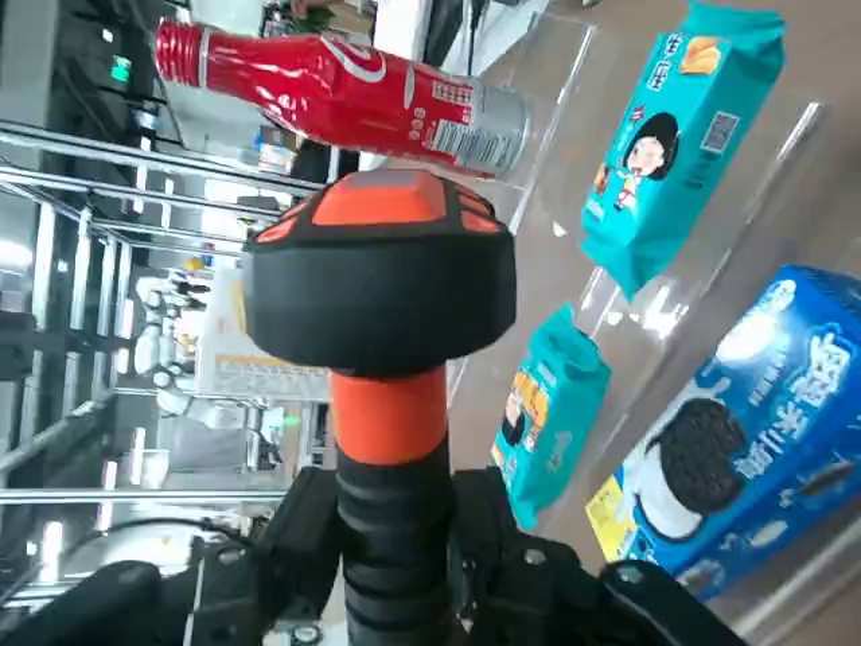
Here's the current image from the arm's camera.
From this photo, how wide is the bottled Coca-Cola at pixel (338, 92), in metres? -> About 0.050 metres across.
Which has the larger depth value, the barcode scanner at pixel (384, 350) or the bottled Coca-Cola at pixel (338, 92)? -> That's the bottled Coca-Cola.
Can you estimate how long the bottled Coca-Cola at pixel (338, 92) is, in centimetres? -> It's 18.5 centimetres long.
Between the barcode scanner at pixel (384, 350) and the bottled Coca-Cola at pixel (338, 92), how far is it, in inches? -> I'd say 8.1 inches.
